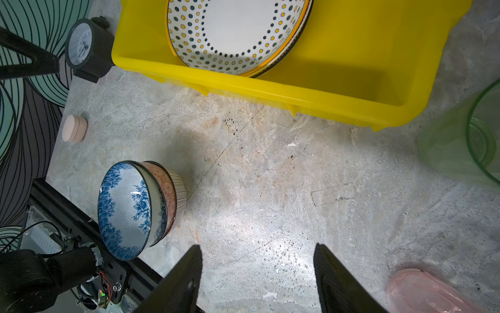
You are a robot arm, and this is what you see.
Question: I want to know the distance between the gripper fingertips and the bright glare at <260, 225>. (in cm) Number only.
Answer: 17.6

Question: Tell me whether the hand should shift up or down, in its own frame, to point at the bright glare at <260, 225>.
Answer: down

